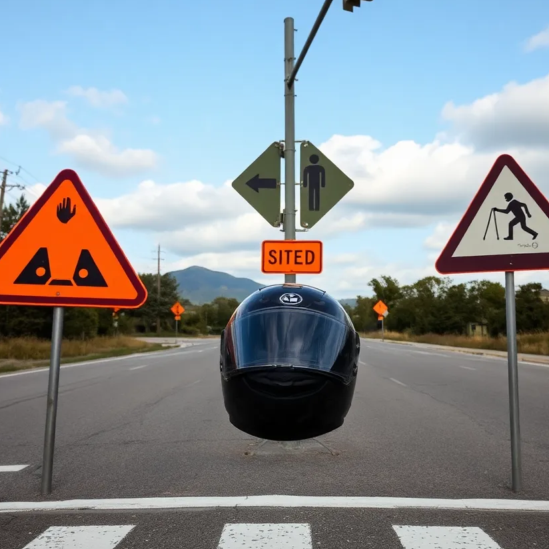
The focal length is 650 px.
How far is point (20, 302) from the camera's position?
15.7ft

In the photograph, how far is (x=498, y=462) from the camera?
6.27 m

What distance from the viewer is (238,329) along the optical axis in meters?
3.43

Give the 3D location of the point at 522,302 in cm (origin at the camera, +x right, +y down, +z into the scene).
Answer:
(2316, 265, 6079)

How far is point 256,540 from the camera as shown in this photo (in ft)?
13.1

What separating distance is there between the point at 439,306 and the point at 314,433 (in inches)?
2945

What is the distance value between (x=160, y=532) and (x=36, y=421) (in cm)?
577

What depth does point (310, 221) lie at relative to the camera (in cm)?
707

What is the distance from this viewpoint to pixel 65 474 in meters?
5.85

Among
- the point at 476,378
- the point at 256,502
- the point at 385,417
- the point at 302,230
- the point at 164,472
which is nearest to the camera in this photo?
the point at 256,502

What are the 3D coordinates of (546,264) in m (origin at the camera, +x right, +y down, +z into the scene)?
(2.04, -0.08, 4.86)

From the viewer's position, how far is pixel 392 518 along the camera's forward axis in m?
4.43

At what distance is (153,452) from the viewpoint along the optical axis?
6.86m

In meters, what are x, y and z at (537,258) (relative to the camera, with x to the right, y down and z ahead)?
(1.98, -0.12, 4.88)

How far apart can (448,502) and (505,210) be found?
2.25 meters

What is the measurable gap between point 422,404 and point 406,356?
19.3 m

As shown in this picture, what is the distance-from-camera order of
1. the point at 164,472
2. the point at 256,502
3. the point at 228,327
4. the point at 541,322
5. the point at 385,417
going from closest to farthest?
the point at 228,327 → the point at 256,502 → the point at 164,472 → the point at 385,417 → the point at 541,322

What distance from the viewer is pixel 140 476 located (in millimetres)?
5728

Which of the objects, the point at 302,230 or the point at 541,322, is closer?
the point at 302,230

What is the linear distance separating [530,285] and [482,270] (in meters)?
69.4

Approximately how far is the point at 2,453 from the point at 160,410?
12.0 feet

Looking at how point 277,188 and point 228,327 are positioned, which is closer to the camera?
point 228,327

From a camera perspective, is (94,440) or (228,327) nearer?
(228,327)
